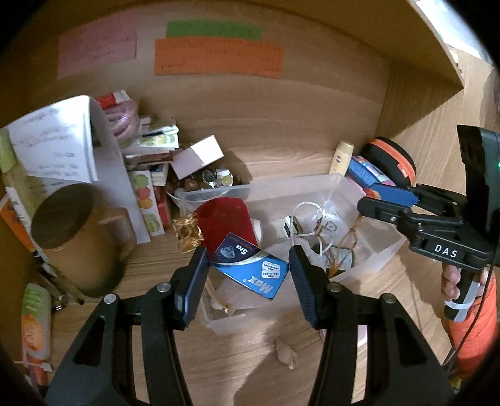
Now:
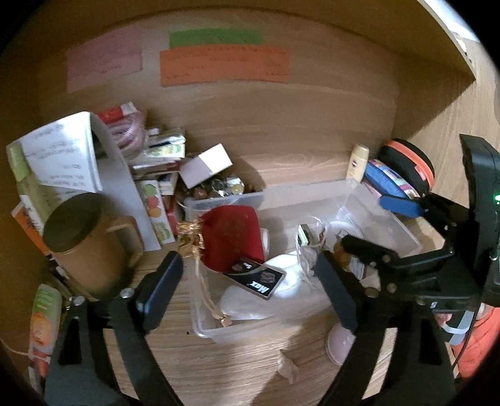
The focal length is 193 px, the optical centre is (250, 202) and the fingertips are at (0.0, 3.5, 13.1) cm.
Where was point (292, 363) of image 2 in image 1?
[291, 350]
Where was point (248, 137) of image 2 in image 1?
[238, 129]
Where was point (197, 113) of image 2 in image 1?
[189, 104]
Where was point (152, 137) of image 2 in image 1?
[144, 126]
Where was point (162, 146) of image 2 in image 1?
[155, 136]
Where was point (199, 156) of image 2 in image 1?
[191, 147]
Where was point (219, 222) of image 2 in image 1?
[214, 214]
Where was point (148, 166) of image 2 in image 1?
[141, 156]
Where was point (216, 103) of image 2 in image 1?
[209, 95]
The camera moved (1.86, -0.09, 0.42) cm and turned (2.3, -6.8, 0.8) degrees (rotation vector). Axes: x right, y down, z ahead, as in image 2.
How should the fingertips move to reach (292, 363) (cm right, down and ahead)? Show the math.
Same point in image 1: (291, 350)
Lens distortion: too large to triangulate
Depth by eye ≈ 13.6 cm
Right of the camera ≈ 4.2 cm
Down from the camera ≈ 16.0 cm
From the fingertips = (right, down, depth) - fingertips = (4.2, 16.0, 13.6) - (0.0, 3.5, 13.1) = (4.2, 12.5, 0.5) cm
If I closed now, would that point be between the fingertips? no
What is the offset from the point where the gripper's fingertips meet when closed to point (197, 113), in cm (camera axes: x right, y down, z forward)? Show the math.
Same point in image 1: (189, 104)
Lens distortion: too large to triangulate
Depth by eye ≈ 27.4 cm
Right of the camera ≈ -8.4 cm
Down from the camera ≈ -14.1 cm
From the fingertips = (right, down, depth) - fingertips = (-8.4, -14.1, 27.4) - (0.0, 3.5, 13.1) = (-8.4, -17.6, 14.3) cm
If I closed now, would that point be between the fingertips? no
